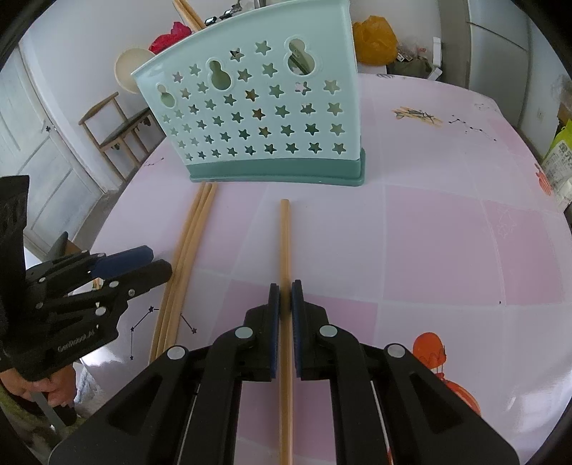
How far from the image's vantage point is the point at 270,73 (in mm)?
111

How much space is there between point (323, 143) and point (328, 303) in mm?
110

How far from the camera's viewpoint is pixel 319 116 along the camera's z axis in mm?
131

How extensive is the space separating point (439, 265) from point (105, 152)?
191.4 cm

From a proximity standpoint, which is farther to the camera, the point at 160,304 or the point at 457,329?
the point at 160,304

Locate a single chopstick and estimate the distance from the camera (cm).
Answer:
(285,243), 14.8 cm

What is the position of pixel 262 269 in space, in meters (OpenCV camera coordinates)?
(-0.013, 0.022, 0.145)

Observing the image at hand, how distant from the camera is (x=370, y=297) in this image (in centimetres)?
11.8

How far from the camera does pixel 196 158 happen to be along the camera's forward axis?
0.654 ft

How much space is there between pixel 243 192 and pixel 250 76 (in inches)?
4.09

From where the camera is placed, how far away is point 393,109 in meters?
0.235

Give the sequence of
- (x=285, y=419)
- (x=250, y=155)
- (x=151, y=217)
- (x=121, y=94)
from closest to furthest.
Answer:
(x=285, y=419) < (x=250, y=155) < (x=151, y=217) < (x=121, y=94)

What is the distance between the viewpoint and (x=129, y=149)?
3.655 ft

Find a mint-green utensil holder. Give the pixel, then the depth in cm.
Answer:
(257, 118), 14.6 cm

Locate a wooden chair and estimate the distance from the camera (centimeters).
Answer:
(118, 125), 123.1 centimeters

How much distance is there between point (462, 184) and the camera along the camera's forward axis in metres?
0.144

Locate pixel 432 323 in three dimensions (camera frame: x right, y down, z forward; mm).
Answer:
(85, 50, 97)

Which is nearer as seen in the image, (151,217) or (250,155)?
(250,155)

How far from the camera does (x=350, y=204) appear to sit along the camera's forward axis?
0.525 ft

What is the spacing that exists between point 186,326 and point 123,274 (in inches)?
2.21
